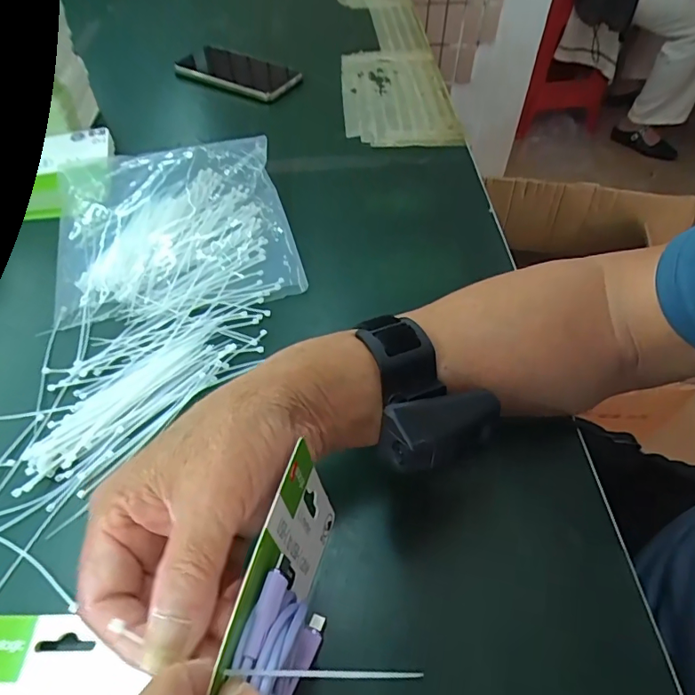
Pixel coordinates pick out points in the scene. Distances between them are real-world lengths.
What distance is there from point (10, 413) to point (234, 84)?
1.503 ft

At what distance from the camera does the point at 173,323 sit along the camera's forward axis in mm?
398

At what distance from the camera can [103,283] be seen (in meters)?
0.41

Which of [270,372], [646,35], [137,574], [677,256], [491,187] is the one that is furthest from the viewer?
[646,35]

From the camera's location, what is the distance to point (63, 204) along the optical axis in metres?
0.47

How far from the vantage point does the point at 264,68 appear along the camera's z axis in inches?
21.66

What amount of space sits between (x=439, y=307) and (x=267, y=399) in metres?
0.12

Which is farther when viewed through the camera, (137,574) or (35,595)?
(35,595)

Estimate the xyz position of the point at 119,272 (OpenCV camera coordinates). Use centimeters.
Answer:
(-18.8, -6.2, 41.4)

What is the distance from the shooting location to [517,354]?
294 mm

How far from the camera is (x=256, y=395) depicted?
23.3 centimetres

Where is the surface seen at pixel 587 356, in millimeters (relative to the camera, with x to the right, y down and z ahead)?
(148, 6, 309)

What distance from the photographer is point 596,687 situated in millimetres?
271

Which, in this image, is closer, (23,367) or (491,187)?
(23,367)

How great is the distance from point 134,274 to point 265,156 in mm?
189

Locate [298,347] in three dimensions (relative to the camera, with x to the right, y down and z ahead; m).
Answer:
(-0.025, 0.000, 0.259)

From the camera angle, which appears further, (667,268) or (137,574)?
(667,268)

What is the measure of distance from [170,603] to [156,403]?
7.46 inches

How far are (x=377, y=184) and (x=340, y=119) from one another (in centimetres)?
13.7

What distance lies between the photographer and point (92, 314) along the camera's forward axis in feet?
1.30

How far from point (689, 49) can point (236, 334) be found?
1563 mm

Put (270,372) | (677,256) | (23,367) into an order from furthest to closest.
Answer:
1. (23,367)
2. (677,256)
3. (270,372)

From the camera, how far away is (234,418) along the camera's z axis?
0.22 metres
